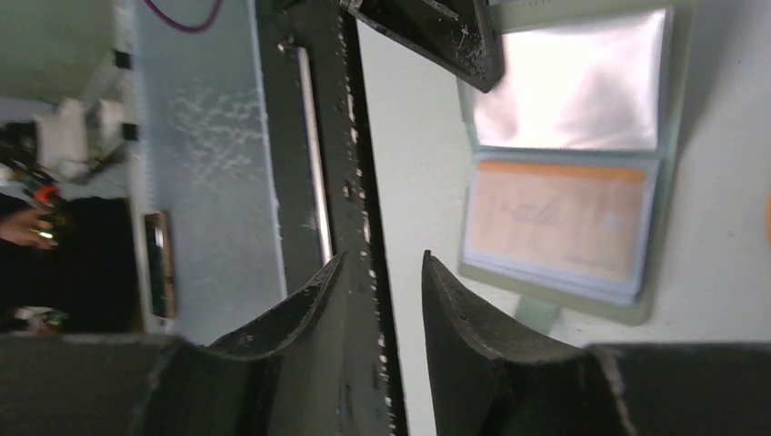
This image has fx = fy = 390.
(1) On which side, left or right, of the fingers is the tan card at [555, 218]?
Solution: right
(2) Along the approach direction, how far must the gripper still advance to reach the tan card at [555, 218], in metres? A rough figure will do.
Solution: 0.05
